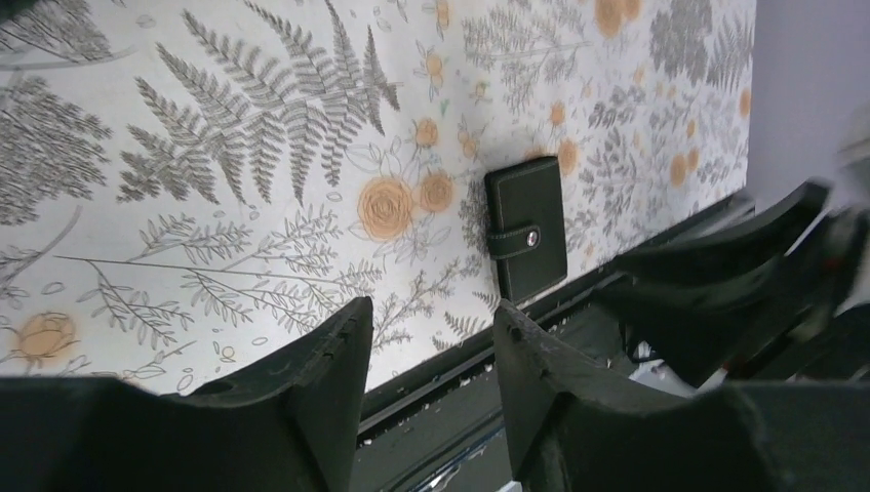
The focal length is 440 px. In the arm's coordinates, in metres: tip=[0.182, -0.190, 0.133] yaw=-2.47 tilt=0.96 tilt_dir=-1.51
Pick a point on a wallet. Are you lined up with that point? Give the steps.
Wallet: at (523, 187)
Where the gripper would land, going straight down: (293, 260)
Error right in the picture ≈ 0.168 m
Error up in the picture ≈ 0.041 m
Picture right, in the arm's axes = (cos(yaw), sin(yaw)) = (cos(-2.47), sin(-2.47)) = (-0.783, -0.622)
Picture up, in the arm's axes = (-sin(yaw), cos(yaw)) = (0.622, -0.783)
Move = error right × picture right + error up × picture up = 0.168 × (-0.783, -0.622) + 0.041 × (0.622, -0.783) = (-0.106, -0.137) m
Target = tip + move = (0.182, -0.190) + (-0.106, -0.137) = (0.076, -0.327) m
Distance to move = √((-0.106)² + (-0.137)²) = 0.173 m
Lined up (within 0.02 m)? 0.173 ≥ 0.02, so no
